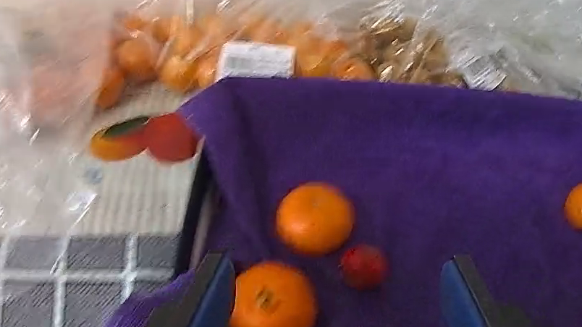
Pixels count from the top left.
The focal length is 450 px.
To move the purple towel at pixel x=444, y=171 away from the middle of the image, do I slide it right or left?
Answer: right
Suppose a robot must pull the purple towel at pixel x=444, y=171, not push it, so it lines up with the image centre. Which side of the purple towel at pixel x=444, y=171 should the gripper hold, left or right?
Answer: left
